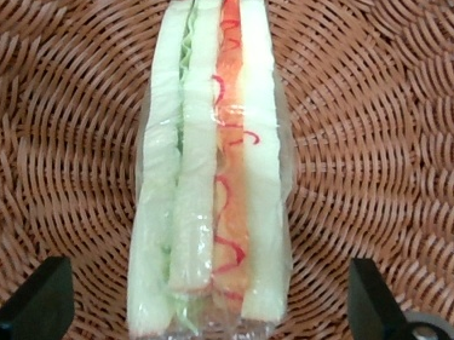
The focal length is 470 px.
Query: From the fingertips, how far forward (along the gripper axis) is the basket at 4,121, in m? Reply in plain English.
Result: Along the gripper's pointing direction, the basket at 4,121 lies ahead of the fingertips by 0.088 m.
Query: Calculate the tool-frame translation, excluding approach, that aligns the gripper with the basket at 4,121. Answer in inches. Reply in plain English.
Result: To line the gripper up with the basket at 4,121 in its own frame, it should move 4.5 in to the left and 1.4 in up.
